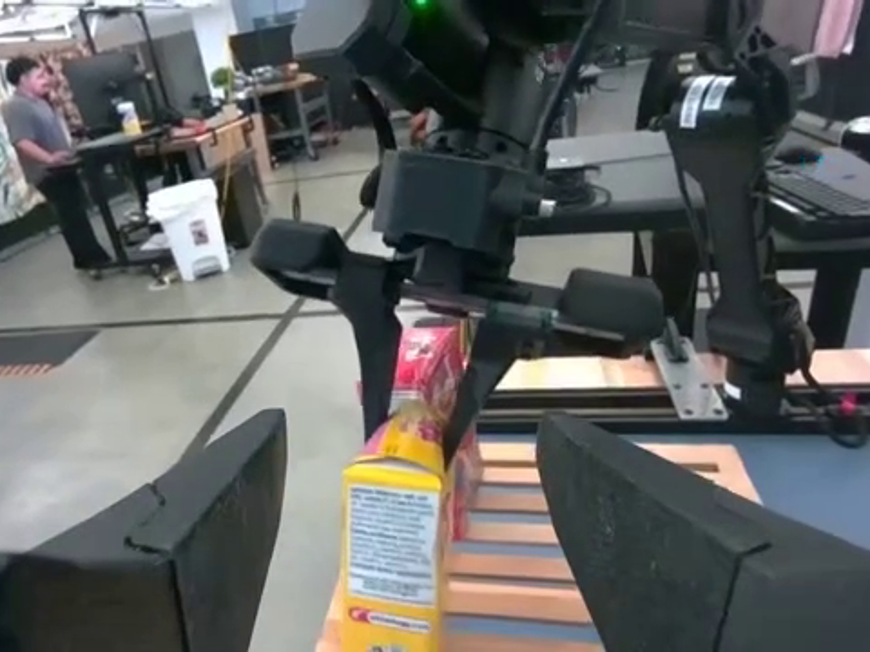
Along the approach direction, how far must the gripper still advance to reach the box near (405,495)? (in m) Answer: Roughly 0.106 meters.
